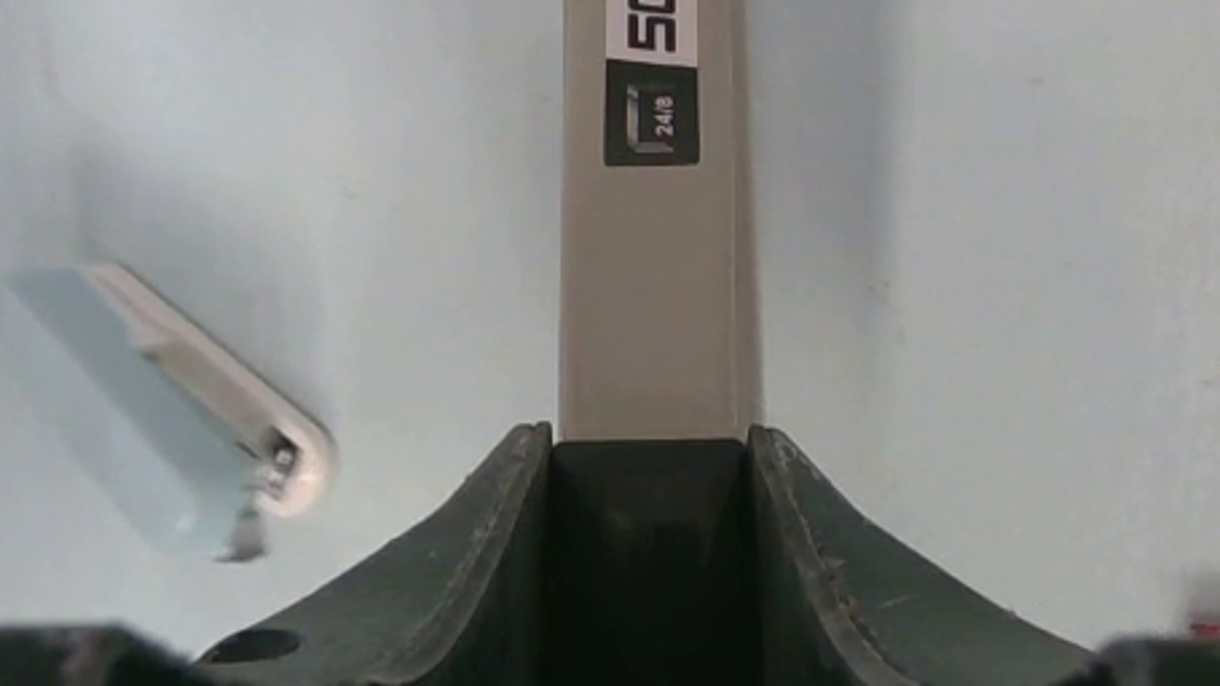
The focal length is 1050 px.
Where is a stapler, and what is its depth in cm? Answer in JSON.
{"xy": [650, 223], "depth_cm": 13.1}
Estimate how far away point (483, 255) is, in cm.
26.5
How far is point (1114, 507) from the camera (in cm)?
21.2
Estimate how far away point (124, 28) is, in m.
0.304
